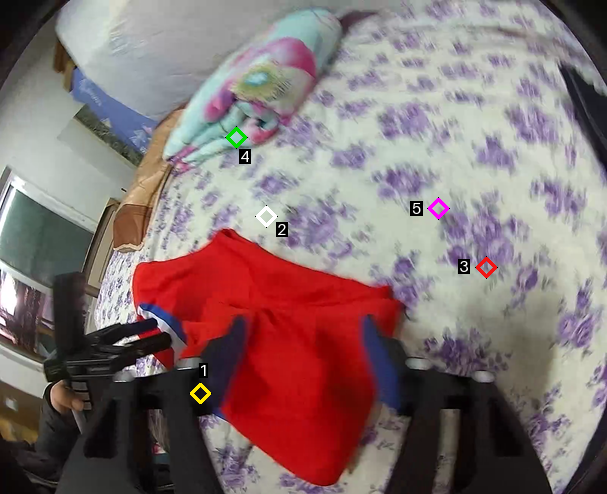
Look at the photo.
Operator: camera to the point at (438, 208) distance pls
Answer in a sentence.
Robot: That's 0.161m.
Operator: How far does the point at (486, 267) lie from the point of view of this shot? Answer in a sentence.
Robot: The camera is 0.125m from the point at (486, 267).
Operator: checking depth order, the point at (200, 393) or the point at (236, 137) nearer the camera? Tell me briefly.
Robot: Looks like the point at (200, 393).
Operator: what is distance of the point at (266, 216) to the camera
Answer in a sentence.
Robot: It's roughly 0.253m from the lens.
